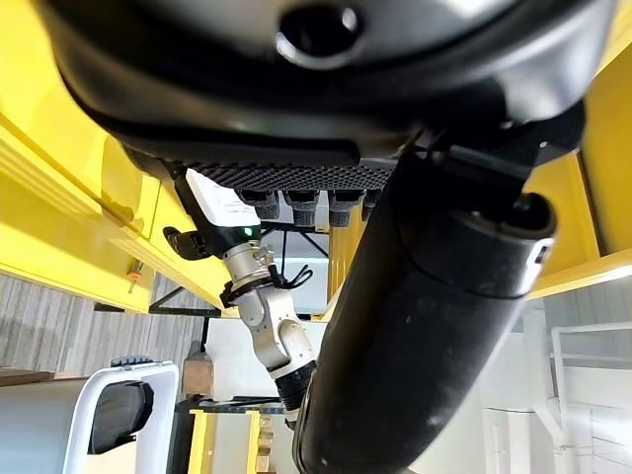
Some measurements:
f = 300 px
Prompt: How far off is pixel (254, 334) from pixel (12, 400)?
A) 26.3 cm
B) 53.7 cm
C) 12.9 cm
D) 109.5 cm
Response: B

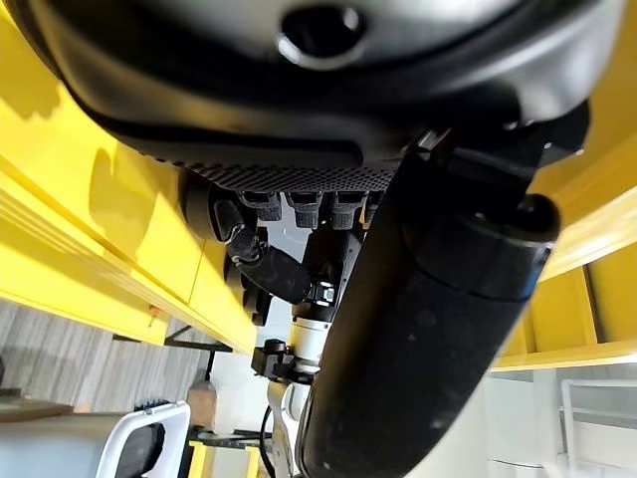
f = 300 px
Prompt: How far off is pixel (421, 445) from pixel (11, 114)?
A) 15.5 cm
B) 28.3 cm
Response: B

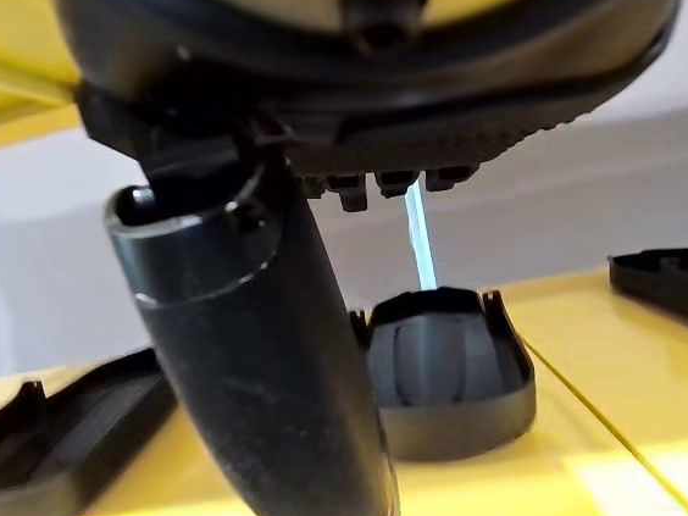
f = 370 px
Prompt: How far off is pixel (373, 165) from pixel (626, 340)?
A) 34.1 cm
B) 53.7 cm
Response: A

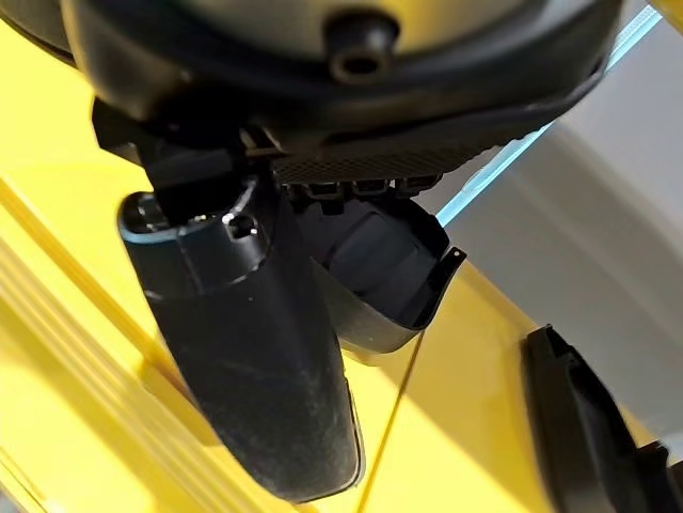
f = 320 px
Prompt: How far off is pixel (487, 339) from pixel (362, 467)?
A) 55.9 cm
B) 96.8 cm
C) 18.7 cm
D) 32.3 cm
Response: D

